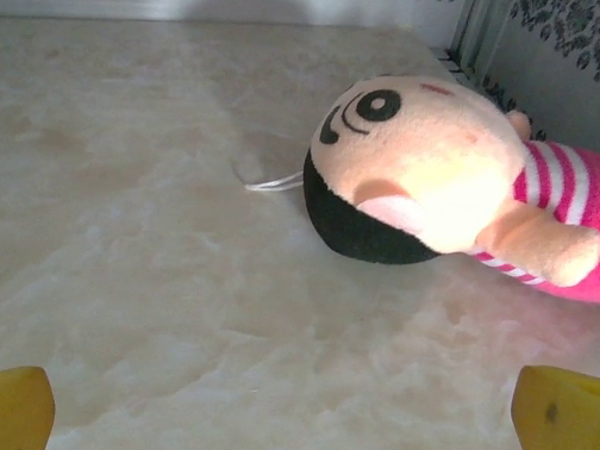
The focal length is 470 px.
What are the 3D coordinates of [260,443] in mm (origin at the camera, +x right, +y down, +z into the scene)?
(-16, 85, 184)

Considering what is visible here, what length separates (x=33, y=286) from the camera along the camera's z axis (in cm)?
22.4

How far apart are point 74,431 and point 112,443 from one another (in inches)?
0.63

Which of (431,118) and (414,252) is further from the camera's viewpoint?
(414,252)

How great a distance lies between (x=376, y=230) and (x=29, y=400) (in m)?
0.153

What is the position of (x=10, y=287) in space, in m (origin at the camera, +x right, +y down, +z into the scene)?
(-0.141, 0.030, 0.221)

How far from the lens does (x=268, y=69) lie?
0.420 m

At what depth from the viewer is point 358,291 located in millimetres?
245

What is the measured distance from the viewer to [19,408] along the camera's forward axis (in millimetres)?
82

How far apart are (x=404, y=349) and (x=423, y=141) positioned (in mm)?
97

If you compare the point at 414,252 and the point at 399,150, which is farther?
the point at 414,252

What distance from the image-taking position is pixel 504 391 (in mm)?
213

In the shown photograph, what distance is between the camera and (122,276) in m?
0.234

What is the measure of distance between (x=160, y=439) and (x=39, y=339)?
73mm

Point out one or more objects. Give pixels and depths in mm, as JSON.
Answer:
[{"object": "pink plush doll", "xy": [436, 180], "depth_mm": 200}]

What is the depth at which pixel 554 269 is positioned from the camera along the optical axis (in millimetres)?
198

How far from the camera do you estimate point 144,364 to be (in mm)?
202

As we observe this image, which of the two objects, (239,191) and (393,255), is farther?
(239,191)
